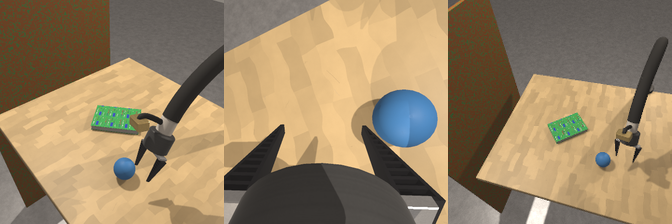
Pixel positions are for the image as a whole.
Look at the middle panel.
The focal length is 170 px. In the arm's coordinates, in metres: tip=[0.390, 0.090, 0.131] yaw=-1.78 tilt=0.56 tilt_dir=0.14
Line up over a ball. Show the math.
Ball: at (404, 118)
Going straight down, the gripper lands at: (338, 128)
Error right in the image ≈ 0.073 m
Error up in the image ≈ 0.011 m
Image right, in the arm's axes = (cos(yaw), sin(yaw)) = (cos(-1.78), sin(-1.78)) = (-0.208, -0.978)
Image up, in the arm's axes = (-sin(yaw), cos(yaw)) = (0.978, -0.208)
Move = error right * image right + error up * image up = 0.073 * (-0.208, -0.978) + 0.011 * (0.978, -0.208) = (-0.004, -0.074) m
New position = tip + move = (0.390, 0.090) + (-0.004, -0.074) = (0.386, 0.016) m
Length of the move = sqrt((-0.004)^2 + (-0.074)^2) = 0.074 m
Lined up already (within 0.02 m)? 0.074 >= 0.02, so no
